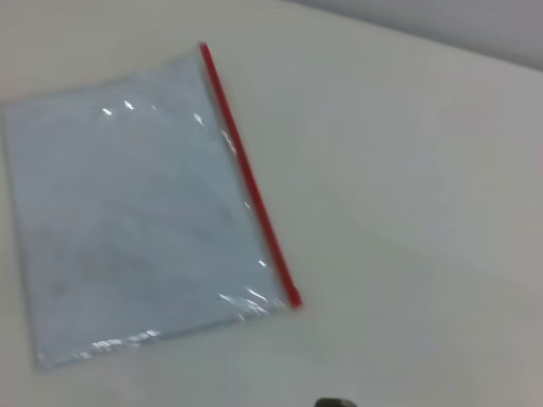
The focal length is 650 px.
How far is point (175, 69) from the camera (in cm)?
74.9
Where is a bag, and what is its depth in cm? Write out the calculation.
Location: (135, 206)
Edge pixels: (16, 236), (252, 174)
Span in the image = √((252 - 16)² + (236 - 174)²) = 244 px
Physical span ≈ 24.0 cm
Depth = focal length × physical span / span in the image = 650 × 24.0 / 244 = 63.9 cm
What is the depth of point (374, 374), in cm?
56.5
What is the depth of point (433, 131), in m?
0.711
